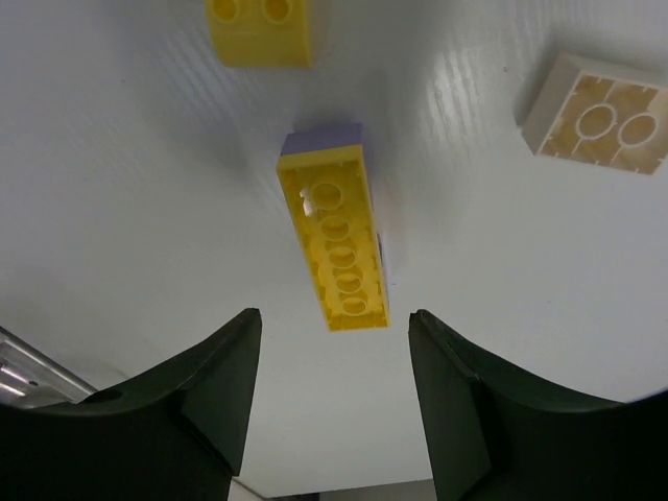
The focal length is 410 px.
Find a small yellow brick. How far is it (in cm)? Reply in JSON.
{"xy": [262, 25], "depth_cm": 12.8}
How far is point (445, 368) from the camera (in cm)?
9.7
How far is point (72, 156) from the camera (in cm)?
18.4
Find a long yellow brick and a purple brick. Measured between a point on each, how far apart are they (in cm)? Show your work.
Long yellow brick: pixel (334, 251), depth ≈ 17.8 cm
Purple brick: pixel (321, 136), depth ≈ 16.3 cm
Difference across the image ≈ 4.6 cm
Depth difference = 17.8 - 16.3 = 1.5 cm
Total distance = √(difference across the image² + depth difference²) = √(4.6² + 1.5²) = 4.8 cm
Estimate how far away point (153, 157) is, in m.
0.182
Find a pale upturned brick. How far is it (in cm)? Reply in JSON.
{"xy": [600, 113], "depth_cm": 14.0}
